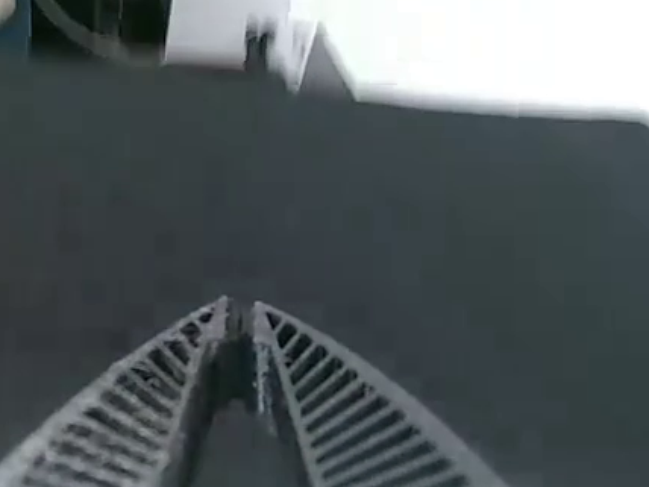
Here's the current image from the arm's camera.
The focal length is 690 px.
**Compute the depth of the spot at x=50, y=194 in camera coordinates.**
roughly 320 millimeters

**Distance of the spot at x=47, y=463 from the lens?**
roughly 85 millimeters

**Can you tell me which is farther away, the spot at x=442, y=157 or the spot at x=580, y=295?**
the spot at x=442, y=157

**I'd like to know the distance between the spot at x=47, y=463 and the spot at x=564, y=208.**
roughly 353 millimeters

